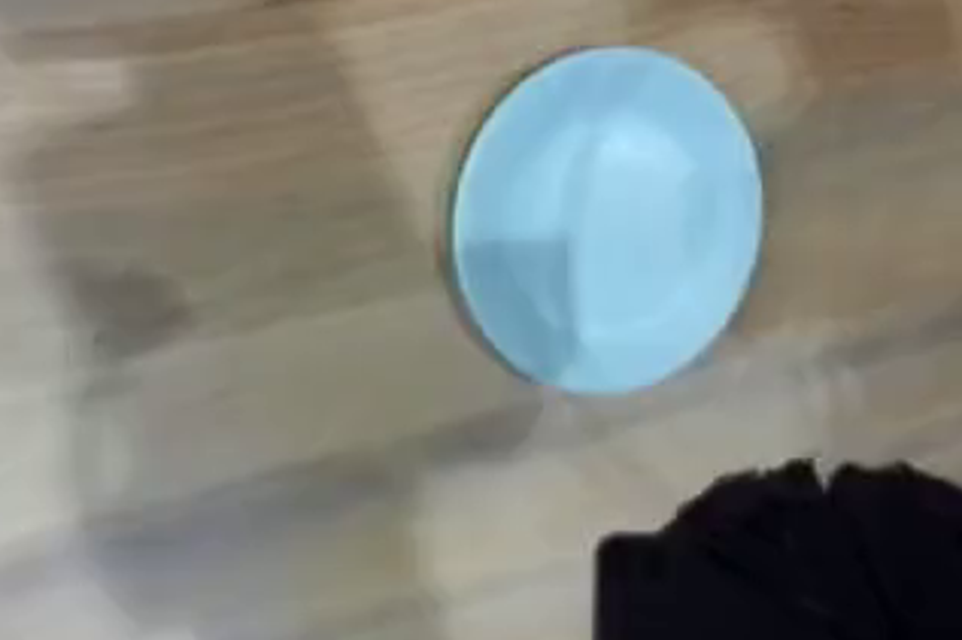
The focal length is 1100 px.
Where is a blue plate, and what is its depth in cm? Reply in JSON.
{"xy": [608, 216], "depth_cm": 37.4}
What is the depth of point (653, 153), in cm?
37.4
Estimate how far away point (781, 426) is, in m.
0.434
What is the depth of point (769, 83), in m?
0.391
